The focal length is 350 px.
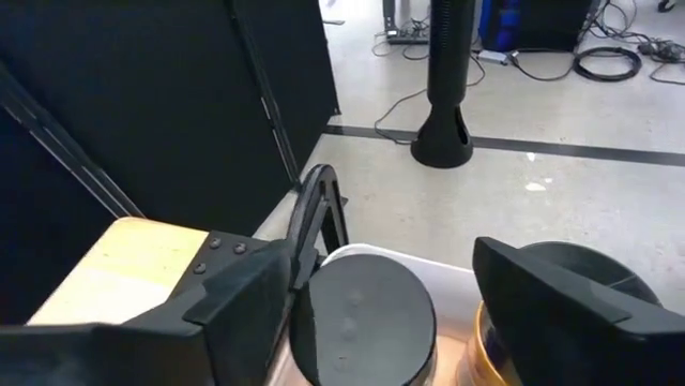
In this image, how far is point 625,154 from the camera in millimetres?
1246

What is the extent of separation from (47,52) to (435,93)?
112.8cm

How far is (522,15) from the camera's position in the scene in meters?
1.729

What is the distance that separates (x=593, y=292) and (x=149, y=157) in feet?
2.968

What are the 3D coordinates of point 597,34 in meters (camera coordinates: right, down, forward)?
(1.261, -0.805, 1.712)

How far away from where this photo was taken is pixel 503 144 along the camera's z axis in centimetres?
137.4

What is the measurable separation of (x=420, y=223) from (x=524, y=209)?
35.7 centimetres

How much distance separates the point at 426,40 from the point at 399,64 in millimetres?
267

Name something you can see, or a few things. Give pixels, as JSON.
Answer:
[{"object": "dark-lidded spice jar", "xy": [364, 321]}]

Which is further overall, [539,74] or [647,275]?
[539,74]

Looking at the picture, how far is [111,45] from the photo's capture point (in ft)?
2.237

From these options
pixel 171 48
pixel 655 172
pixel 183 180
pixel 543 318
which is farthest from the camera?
pixel 655 172

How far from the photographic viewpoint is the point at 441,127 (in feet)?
4.566

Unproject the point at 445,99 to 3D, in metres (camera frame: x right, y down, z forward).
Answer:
(0.380, -0.367, 1.310)

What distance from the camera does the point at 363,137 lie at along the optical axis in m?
1.531

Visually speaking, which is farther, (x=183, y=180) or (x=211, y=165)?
(x=211, y=165)

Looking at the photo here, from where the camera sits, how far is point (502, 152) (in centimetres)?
135.2

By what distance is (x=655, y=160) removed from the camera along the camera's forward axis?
121.2cm
